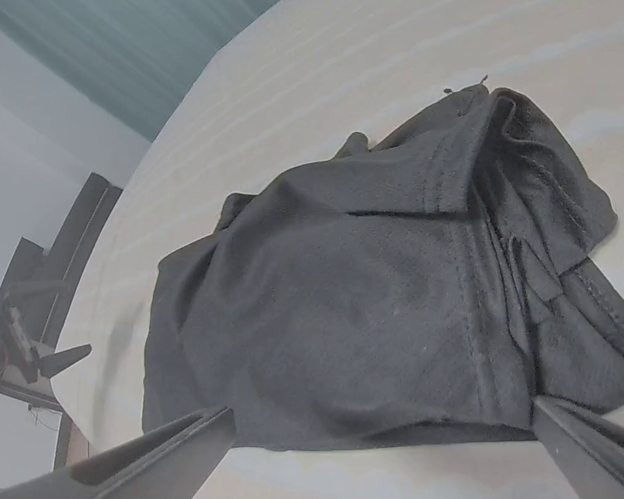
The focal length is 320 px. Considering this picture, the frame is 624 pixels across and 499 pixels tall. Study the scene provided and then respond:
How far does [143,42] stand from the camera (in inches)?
64.56

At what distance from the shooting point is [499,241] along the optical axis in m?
0.103

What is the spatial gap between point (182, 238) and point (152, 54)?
197.7 centimetres

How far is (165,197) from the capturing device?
0.525 m

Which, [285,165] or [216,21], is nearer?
[285,165]

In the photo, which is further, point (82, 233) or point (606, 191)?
point (82, 233)

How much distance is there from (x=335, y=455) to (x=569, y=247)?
0.132 metres

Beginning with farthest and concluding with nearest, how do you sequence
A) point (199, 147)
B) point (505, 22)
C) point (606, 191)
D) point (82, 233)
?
point (82, 233), point (199, 147), point (505, 22), point (606, 191)

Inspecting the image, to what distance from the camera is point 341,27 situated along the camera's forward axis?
1.277ft

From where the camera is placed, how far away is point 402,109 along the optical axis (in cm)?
20.7

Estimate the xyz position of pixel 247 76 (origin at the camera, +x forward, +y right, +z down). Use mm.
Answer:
(577, -133, -333)

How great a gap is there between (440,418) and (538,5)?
0.285m

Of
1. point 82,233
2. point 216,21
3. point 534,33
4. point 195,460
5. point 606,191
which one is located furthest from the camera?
point 82,233

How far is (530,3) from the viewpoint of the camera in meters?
0.170

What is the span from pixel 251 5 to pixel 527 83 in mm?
1742

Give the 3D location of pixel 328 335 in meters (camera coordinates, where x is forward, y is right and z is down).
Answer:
(0.134, 0.007, 0.037)

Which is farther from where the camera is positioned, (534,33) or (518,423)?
(534,33)

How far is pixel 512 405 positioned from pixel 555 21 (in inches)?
9.58

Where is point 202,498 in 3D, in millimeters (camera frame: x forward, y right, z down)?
(171, -77, 158)

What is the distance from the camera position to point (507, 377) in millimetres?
83

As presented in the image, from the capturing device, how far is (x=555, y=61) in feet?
0.447

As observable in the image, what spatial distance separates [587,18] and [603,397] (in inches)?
9.11

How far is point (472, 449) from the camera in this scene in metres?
0.093
